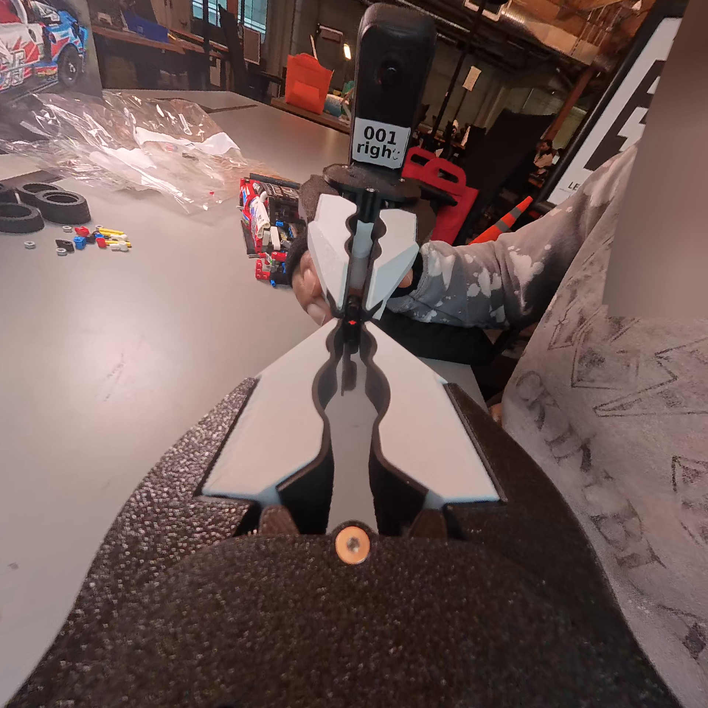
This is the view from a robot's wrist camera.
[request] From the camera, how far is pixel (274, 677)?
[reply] about 0.038 meters
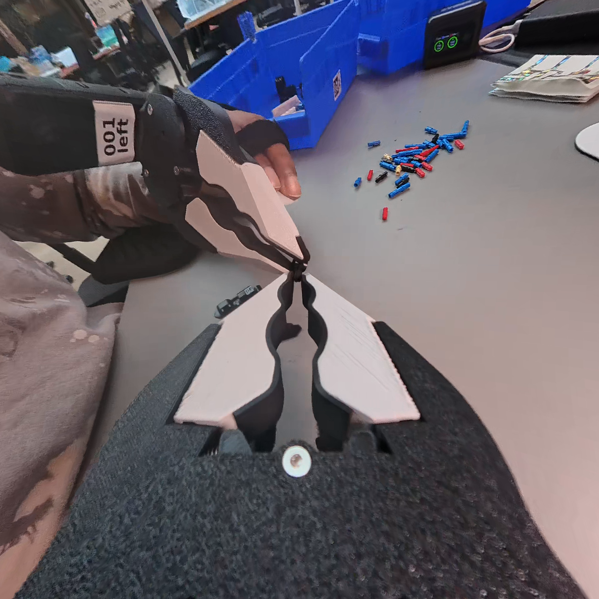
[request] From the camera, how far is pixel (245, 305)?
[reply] about 0.105 meters
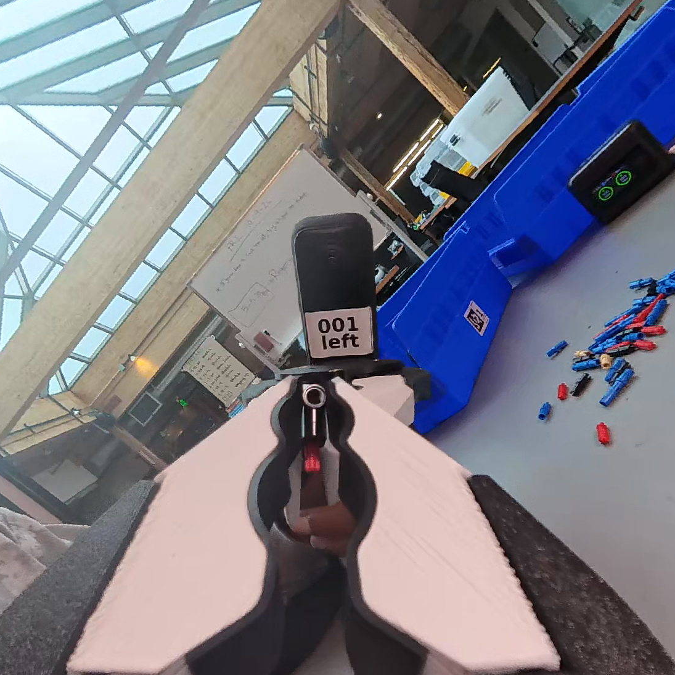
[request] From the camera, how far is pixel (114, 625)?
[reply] about 0.060 meters
